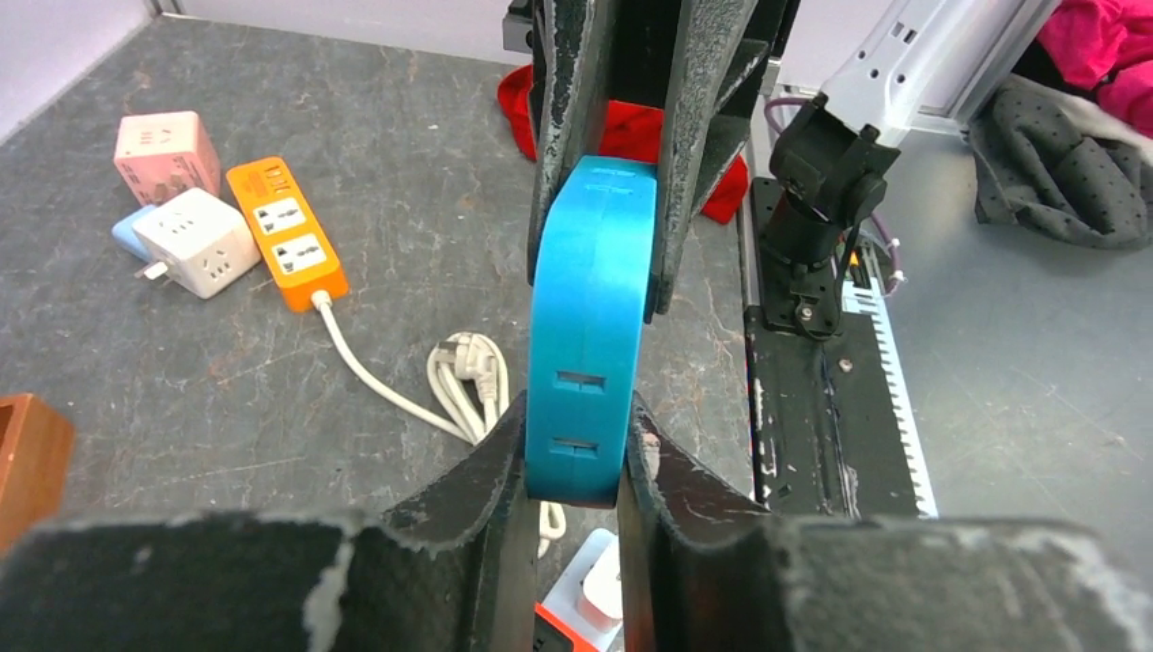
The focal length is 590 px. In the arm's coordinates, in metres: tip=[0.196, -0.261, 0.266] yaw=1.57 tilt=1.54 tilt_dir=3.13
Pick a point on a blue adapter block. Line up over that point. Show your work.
Blue adapter block: pixel (594, 258)
Spot straight below the gripper: (578, 401)
Error right in the picture ≈ -0.001 m
Error up in the picture ≈ -0.018 m, ignoring height (the point only appears above the landing spot because of the viewpoint)
Picture right, in the arm's axes = (cos(yaw), sin(yaw)) = (cos(1.57), sin(1.57)) = (0.001, 1.000)
Picture up, in the arm's axes = (-sin(yaw), cos(yaw)) = (-1.000, 0.001)
Move = error right × picture right + error up × picture up = -0.001 × (0.001, 1.000) + (-0.018) × (-1.000, 0.001) = (0.018, -0.001) m
New position = tip + move = (0.196, -0.261) + (0.018, -0.001) = (0.214, -0.262) m
Distance to move = √(0.018² + (-0.001)²) = 0.018 m
Lined up before moving (within 0.02 m)? 0.018 < 0.02, so yes
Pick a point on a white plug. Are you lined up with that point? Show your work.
White plug: pixel (193, 234)
Spot straight below the gripper: (578, 401)
Error right in the picture ≈ -0.277 m
Error up in the picture ≈ 0.248 m
Picture right, in the arm's axes = (cos(yaw), sin(yaw)) = (cos(1.57), sin(1.57)) = (0.001, 1.000)
Picture up, in the arm's axes = (-sin(yaw), cos(yaw)) = (-1.000, 0.001)
Move = error right × picture right + error up × picture up = -0.277 × (0.001, 1.000) + 0.248 × (-1.000, 0.001) = (-0.248, -0.277) m
New position = tip + move = (0.196, -0.261) + (-0.248, -0.277) = (-0.052, -0.538) m
Distance to move = √((-0.248)² + (-0.277)²) = 0.372 m
Lined up (within 0.02 m)? 0.372 ≥ 0.02, so no
